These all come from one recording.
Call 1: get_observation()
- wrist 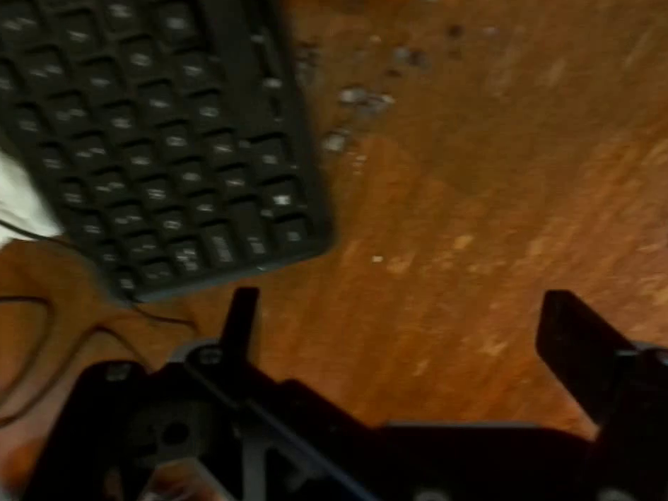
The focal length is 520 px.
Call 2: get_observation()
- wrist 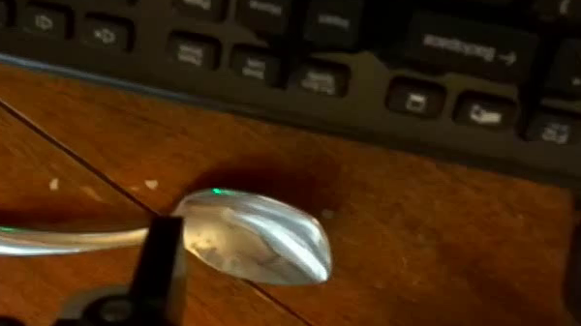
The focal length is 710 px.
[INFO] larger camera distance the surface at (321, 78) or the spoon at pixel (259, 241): the spoon at pixel (259, 241)
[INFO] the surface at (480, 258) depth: 25.1 centimeters
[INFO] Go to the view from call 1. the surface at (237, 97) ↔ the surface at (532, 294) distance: 23.6 centimeters
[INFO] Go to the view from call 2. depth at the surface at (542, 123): 19.7 centimeters
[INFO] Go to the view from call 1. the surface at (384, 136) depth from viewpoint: 26.8 centimeters
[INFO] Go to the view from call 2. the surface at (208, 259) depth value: 25.5 centimeters
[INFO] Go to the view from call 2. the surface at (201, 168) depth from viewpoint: 25.1 centimeters
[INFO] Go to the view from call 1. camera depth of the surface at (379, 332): 36.3 centimeters
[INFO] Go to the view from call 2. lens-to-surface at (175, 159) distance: 25.1 centimeters
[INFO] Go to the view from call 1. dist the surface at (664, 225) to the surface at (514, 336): 11.6 centimeters
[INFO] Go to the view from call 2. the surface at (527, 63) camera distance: 19.1 centimeters
